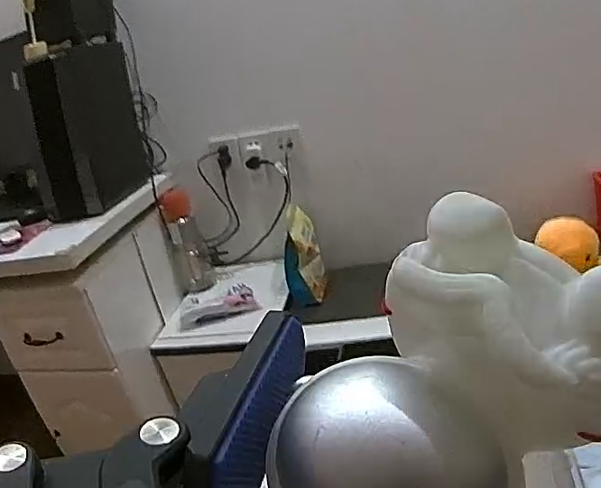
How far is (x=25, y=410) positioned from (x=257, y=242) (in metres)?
1.184

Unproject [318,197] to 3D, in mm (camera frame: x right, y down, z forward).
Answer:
(45, -118, 1429)

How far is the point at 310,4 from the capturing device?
1252 millimetres

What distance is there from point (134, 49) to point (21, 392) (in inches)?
55.03

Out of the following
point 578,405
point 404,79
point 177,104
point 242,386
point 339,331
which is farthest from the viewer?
point 177,104

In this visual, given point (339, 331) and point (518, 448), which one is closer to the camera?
point (518, 448)

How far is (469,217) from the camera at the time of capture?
0.298 feet

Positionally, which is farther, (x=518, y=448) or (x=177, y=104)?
(x=177, y=104)

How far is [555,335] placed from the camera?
0.267 ft

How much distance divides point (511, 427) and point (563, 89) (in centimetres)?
134.7

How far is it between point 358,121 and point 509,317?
1.298m

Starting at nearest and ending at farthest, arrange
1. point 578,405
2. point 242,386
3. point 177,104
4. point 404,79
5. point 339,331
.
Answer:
1. point 578,405
2. point 242,386
3. point 339,331
4. point 404,79
5. point 177,104

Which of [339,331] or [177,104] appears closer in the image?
[339,331]

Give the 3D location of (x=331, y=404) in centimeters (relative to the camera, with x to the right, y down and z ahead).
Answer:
(0.4, 2.6, 8.6)

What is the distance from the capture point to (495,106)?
1.263 m

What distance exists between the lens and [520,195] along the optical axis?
133.3 centimetres

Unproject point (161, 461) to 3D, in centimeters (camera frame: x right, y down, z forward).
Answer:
(-2.3, 3.3, 8.0)

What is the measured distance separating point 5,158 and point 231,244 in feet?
2.246

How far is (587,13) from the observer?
113.2 centimetres

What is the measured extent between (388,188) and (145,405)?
2.593 ft

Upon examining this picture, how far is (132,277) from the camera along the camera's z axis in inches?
47.43

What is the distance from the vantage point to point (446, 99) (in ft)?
4.195

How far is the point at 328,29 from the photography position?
126.7 centimetres
